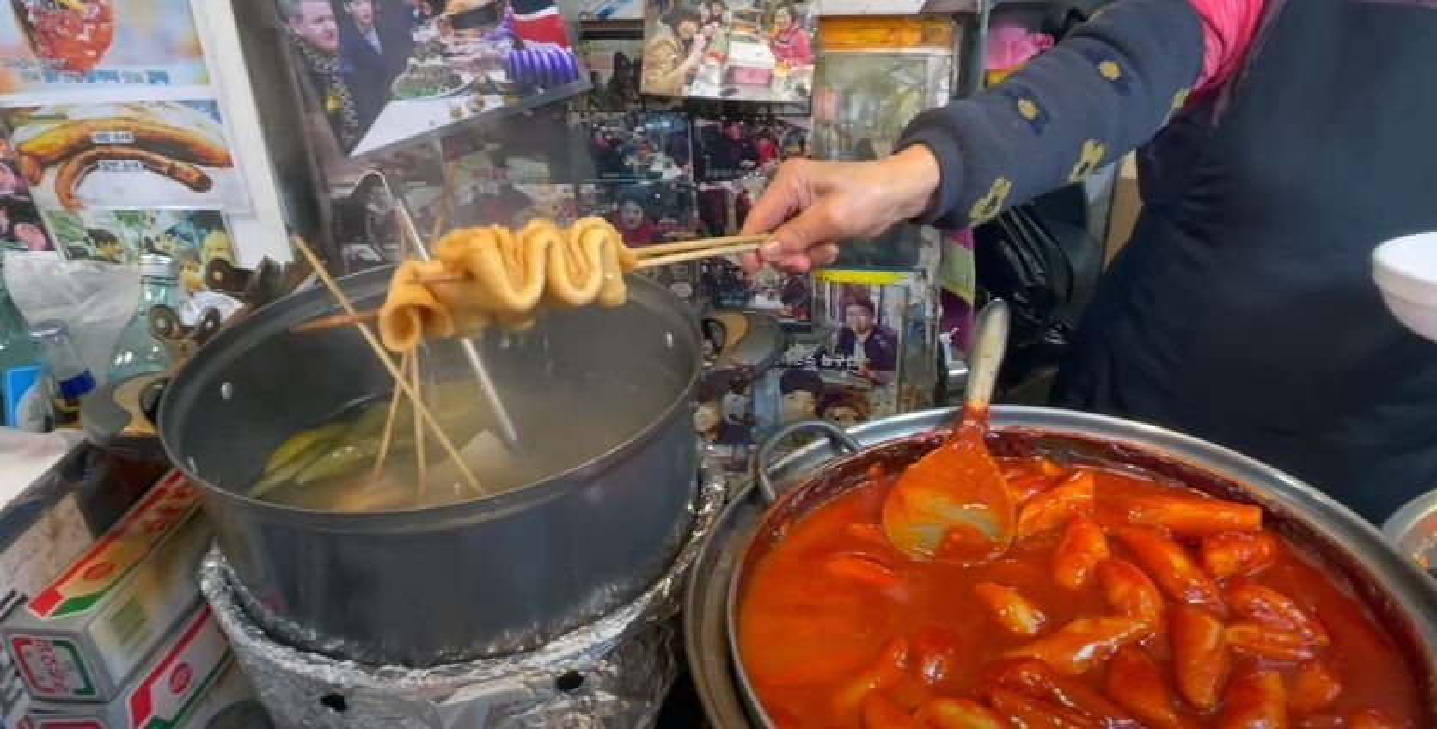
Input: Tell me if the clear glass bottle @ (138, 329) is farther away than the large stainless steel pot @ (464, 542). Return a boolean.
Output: True
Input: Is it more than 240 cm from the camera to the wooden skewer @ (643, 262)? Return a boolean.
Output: False
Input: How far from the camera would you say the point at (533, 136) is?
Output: 125.0 cm.
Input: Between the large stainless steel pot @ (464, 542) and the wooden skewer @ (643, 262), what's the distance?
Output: 25.1 cm.
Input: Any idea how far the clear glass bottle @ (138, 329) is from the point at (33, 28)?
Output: 29.4 cm.
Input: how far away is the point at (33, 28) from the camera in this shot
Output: 120.5 cm.
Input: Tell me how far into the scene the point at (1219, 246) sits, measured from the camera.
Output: 107.4 cm.
